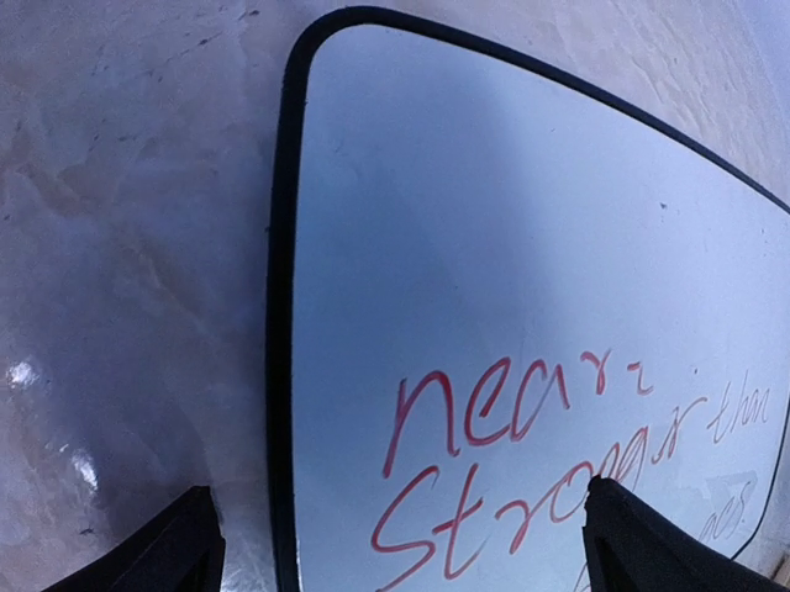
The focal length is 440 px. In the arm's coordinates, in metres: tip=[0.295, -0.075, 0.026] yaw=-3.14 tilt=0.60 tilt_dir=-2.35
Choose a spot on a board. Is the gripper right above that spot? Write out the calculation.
Board: at (519, 247)
Where the gripper would land: (371, 482)
Error right in the image ≈ 0.050 m
Error up in the image ≈ 0.063 m
Image right, in the arm's axes = (cos(yaw), sin(yaw)) = (cos(-3.14), sin(-3.14)) = (-1.000, -0.002)
Image up, in the arm's axes = (-sin(yaw), cos(yaw)) = (0.002, -1.000)
Move = error right × image right + error up × image up = 0.050 × (-1.000, -0.002) + 0.063 × (0.002, -1.000) = (-0.050, -0.063) m
New position = tip + move = (0.295, -0.075) + (-0.050, -0.063) = (0.245, -0.138) m
Length of the move = √((-0.050)² + (-0.063)²) = 0.080 m
Lined up (within 0.02 m)? 0.080 ≥ 0.02, so no
